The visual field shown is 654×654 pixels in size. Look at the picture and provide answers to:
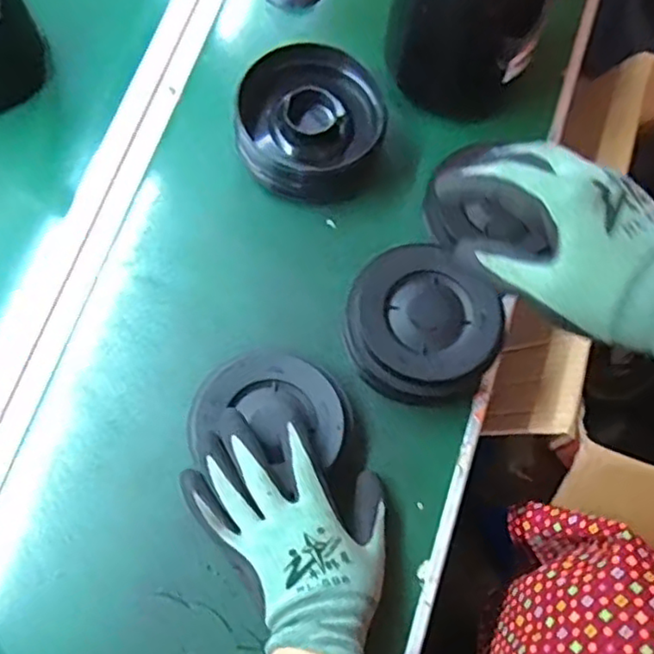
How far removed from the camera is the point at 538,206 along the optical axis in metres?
0.335

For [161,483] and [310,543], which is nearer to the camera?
[310,543]

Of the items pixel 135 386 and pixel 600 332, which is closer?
pixel 600 332

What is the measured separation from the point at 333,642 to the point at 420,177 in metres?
0.389

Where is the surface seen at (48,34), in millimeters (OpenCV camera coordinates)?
(-240, -247, 609)

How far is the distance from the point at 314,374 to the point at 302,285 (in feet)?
0.297

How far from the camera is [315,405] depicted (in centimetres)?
47.8

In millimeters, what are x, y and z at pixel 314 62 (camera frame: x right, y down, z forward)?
(-8, -217, 578)

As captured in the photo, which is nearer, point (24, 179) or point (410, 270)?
point (410, 270)

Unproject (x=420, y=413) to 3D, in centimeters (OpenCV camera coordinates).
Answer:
(7.6, 7.1, 50.3)

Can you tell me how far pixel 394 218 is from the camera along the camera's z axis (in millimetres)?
561

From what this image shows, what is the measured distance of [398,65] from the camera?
61.0 centimetres

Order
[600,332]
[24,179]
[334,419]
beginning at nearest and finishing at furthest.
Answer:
[600,332]
[334,419]
[24,179]

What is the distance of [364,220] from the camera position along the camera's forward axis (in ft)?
1.853

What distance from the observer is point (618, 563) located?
436mm

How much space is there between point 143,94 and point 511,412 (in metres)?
0.433

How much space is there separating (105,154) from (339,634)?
444mm

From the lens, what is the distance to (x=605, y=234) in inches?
12.28

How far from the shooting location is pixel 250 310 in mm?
537

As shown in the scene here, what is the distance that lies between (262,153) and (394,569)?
1.165ft

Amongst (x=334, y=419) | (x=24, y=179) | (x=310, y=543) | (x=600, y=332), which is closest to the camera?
(x=600, y=332)

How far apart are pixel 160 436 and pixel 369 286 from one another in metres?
0.199

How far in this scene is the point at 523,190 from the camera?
341mm
